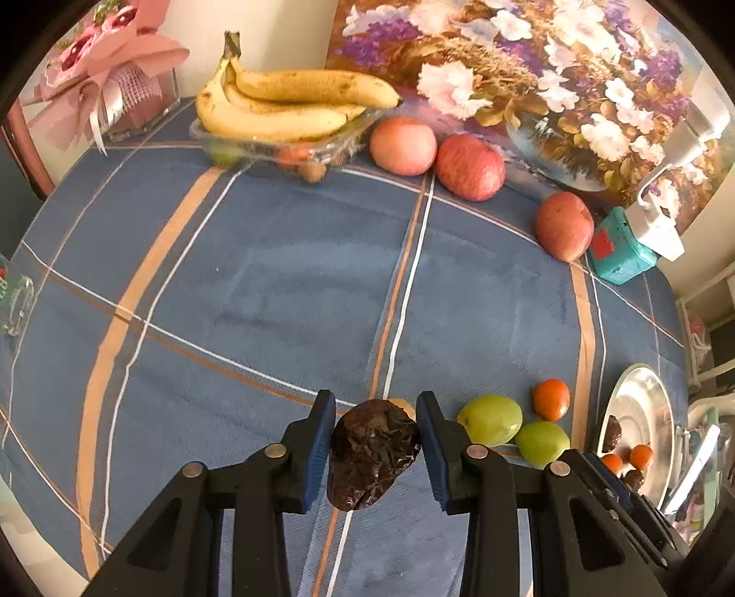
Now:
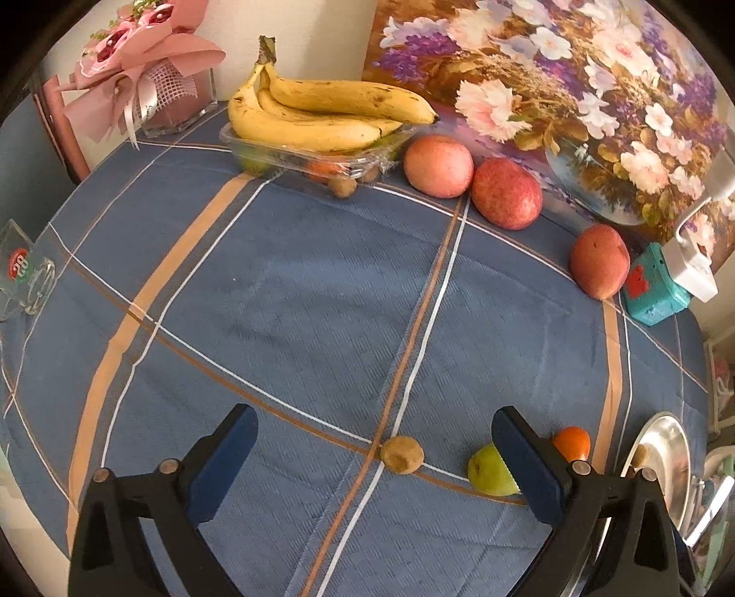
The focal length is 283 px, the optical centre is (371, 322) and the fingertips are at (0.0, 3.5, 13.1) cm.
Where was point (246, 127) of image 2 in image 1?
[216, 122]
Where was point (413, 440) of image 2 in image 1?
[404, 402]
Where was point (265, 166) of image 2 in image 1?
[236, 159]
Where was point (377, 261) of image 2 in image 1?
[352, 239]
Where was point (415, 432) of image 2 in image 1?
[404, 394]
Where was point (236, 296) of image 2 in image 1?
[221, 286]
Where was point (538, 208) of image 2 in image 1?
[501, 179]
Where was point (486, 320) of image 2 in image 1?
[460, 286]
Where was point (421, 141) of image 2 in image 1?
[386, 123]
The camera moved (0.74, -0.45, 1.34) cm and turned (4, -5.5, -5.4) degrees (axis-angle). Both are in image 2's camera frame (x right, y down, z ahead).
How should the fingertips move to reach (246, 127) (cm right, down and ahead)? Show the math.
Same point in image 1: (216, 122)
Lens distortion: too large to triangulate
Depth: about 20.1 cm
Right of the camera: about -11.8 cm
Down from the camera: about -18.4 cm
From the fingertips = (right, down, depth) - fingertips = (-11.8, -18.4, 20.1) - (0.0, 3.5, 13.1) = (-11.8, -21.9, 7.0) cm
Between the fingers? no
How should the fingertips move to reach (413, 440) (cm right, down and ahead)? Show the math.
Same point in image 1: (404, 402)
Lens distortion: too large to triangulate
Depth: about 15.9 cm
Right of the camera: about 2.5 cm
Down from the camera: about 7.1 cm
From the fingertips = (right, down, depth) - fingertips = (2.5, 7.1, 15.9) - (0.0, 3.5, 13.1) = (2.5, 3.6, 2.8) cm
Between the fingers? no
